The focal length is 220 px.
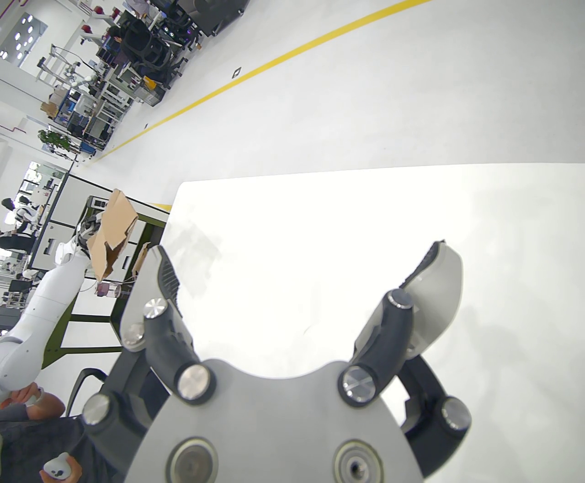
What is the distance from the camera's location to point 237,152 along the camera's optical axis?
1856 mm

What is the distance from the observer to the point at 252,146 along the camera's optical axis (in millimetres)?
1765

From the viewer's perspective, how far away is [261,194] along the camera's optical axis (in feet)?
1.786

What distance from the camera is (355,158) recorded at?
116.1 centimetres

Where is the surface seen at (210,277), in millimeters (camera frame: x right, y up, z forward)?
(-199, -124, 563)

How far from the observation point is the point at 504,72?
83.5cm

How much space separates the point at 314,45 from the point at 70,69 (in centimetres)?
534.4

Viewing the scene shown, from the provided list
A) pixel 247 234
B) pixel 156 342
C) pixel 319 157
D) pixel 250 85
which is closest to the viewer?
pixel 156 342

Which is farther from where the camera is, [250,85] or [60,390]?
[60,390]

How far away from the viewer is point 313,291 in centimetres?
38.8

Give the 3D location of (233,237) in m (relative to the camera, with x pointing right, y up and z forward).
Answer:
(-0.136, -0.017, 0.556)

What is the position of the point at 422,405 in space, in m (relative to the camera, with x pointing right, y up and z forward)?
(0.048, -0.062, 0.071)

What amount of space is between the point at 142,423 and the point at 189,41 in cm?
515.5

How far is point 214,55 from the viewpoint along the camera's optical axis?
9.942 ft

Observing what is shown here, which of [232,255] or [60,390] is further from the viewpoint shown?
[60,390]

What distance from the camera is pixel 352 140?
121.7 centimetres

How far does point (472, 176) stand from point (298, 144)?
50.91 inches

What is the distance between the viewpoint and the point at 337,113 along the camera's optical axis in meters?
1.347

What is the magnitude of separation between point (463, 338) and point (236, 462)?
315 millimetres

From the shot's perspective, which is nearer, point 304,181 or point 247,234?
point 304,181

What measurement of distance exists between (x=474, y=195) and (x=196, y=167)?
2324mm

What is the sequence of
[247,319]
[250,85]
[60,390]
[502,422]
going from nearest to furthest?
[502,422], [247,319], [250,85], [60,390]

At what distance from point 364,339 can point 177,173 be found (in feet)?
8.933
